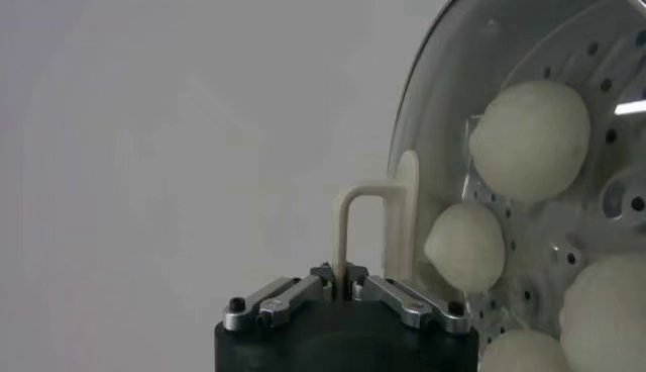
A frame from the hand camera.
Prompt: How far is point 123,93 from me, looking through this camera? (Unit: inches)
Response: 18.3 inches.

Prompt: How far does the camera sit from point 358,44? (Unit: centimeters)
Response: 47.8 centimeters.

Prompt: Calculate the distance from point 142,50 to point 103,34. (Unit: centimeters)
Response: 5.6 centimeters.

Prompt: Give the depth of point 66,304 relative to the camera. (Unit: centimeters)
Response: 48.6 centimeters.

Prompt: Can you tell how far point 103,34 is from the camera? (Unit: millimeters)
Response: 457 millimeters.

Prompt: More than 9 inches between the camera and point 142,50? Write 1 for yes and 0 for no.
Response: 1

